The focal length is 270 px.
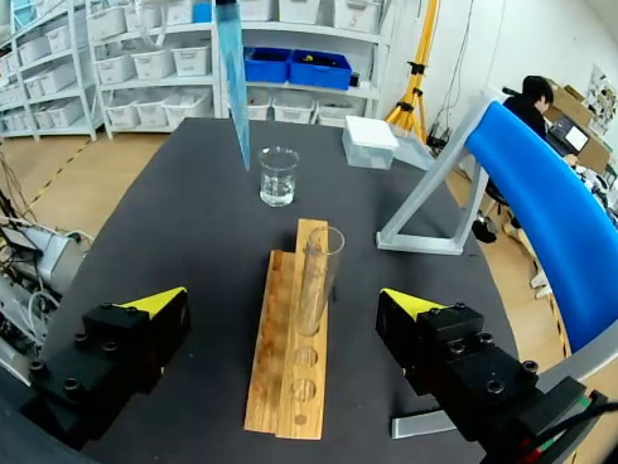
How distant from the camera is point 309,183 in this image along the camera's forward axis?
51.0 centimetres

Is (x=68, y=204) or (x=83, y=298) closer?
(x=83, y=298)

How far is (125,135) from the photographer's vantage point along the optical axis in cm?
189.8

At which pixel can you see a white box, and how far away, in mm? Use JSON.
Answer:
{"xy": [370, 138], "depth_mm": 539}

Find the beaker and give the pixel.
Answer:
(276, 177)

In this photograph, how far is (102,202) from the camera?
1363 millimetres

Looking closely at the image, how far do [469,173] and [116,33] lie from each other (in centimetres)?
318.5

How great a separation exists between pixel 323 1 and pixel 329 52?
58.1 cm

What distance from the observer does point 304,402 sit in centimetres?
18.4

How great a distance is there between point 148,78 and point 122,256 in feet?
6.386

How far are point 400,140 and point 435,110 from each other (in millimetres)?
2035

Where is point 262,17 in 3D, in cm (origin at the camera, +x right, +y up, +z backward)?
(-27.3, 138.9, -129.8)

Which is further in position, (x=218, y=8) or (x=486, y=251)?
(x=486, y=251)

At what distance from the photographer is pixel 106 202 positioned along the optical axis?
136.9 centimetres

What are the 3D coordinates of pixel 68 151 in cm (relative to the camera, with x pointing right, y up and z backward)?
(-226.8, 67.9, -166.5)

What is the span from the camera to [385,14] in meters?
1.457

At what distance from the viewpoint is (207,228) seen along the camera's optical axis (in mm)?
401

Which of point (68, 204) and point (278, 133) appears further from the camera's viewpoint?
point (68, 204)

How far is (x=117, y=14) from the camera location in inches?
40.62

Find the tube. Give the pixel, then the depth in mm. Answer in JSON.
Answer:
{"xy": [315, 278], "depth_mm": 158}
